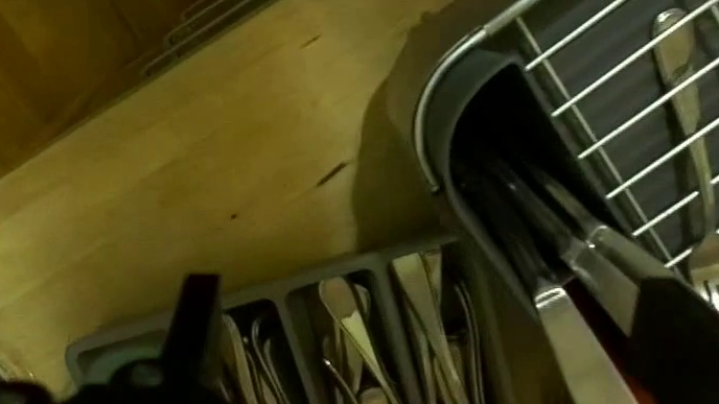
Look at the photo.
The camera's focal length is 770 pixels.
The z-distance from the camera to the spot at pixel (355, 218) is 48 centimetres.
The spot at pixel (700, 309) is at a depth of 15 centimetres.
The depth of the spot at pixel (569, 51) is 42 centimetres.
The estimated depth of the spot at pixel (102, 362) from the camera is 46 centimetres.
